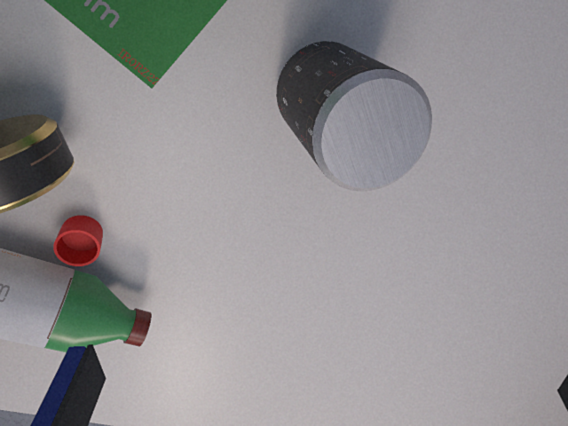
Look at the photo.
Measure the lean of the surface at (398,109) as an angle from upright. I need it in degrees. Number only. 90
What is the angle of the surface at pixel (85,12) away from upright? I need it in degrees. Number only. 90
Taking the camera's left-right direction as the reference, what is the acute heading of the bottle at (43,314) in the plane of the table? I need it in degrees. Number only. 31
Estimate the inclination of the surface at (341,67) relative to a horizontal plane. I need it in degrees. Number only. 90
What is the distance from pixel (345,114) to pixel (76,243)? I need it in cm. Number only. 24.5
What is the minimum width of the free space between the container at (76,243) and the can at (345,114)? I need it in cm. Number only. 17.1
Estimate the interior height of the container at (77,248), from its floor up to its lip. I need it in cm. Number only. 1.9
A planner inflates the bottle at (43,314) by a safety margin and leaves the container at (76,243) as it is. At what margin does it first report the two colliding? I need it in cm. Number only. 0.6
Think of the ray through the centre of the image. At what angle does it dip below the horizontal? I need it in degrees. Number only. 58
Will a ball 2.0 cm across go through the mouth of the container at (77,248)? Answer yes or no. Yes.
